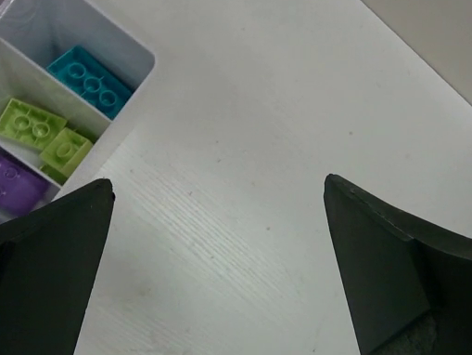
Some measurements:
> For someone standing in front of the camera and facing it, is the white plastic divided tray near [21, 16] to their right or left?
right
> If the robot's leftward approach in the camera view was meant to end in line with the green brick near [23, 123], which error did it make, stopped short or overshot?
stopped short
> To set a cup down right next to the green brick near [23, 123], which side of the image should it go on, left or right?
left
